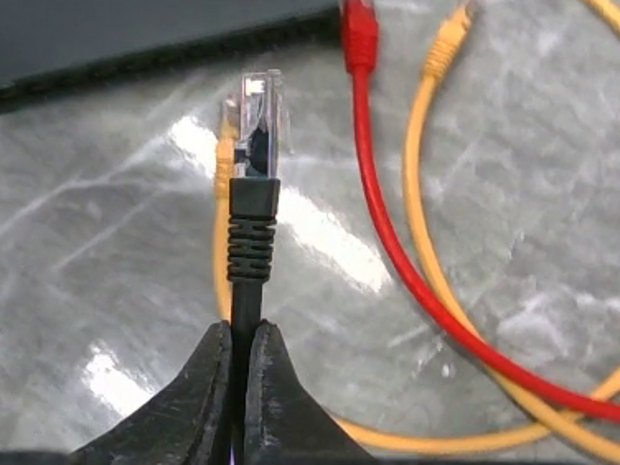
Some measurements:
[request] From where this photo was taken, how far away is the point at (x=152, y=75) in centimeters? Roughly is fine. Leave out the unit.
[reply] 28
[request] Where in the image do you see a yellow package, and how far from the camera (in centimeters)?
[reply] Not in frame.
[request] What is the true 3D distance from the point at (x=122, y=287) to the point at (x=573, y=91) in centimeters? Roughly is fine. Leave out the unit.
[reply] 19
